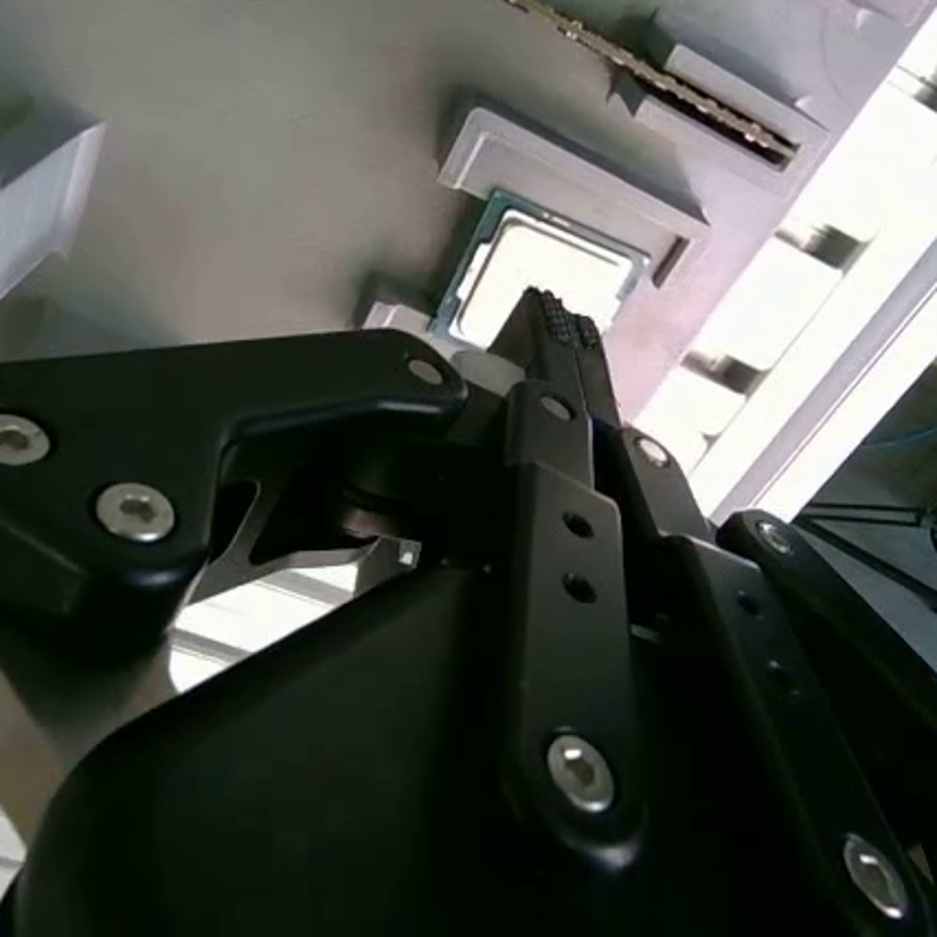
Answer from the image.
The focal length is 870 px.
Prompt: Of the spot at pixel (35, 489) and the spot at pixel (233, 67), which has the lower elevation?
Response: The spot at pixel (233, 67)

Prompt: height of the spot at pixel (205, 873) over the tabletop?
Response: Around 15.6 centimetres

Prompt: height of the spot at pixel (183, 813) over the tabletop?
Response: Around 15.3 centimetres

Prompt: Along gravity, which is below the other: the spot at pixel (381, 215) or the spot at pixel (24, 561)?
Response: The spot at pixel (381, 215)

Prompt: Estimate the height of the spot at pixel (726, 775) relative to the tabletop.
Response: Around 13.9 centimetres

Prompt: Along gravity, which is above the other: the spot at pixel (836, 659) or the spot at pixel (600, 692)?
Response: The spot at pixel (600, 692)

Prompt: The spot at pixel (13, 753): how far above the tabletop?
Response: Around 14.4 centimetres

